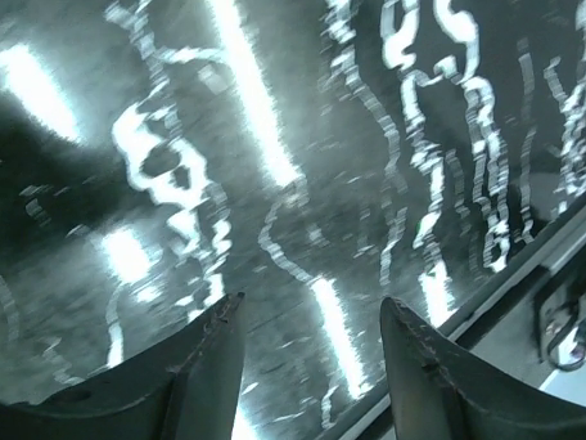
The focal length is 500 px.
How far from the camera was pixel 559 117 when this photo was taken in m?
0.34

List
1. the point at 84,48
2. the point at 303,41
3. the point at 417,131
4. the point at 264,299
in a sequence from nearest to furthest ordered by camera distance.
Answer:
the point at 84,48 < the point at 303,41 < the point at 264,299 < the point at 417,131

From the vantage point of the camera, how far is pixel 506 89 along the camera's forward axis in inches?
11.76

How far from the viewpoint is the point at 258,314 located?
0.23 m

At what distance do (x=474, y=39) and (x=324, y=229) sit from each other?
136mm

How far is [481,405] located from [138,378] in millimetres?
55

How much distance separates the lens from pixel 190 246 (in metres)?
0.20

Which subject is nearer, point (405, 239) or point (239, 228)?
point (239, 228)

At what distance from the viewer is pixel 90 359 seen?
188mm

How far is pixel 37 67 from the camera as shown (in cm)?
15.6

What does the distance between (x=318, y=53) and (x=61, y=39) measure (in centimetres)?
10.0

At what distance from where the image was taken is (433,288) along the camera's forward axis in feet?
1.01

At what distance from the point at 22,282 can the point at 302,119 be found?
0.12 metres

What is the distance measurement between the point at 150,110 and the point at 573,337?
44.5 centimetres

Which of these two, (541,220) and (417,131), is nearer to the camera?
(417,131)

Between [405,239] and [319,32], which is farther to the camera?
[405,239]

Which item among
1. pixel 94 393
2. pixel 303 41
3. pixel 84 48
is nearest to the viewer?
pixel 94 393

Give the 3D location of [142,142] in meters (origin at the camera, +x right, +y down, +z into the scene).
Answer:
(-0.053, -0.027, 0.180)

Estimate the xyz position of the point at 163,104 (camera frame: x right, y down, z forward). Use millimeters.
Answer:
(-45, -40, 181)

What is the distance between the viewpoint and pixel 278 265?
0.753 feet

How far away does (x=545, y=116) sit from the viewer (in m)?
0.33

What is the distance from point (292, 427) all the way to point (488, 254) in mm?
177

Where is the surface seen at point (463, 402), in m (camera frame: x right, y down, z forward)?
(0.025, 0.027, 0.072)
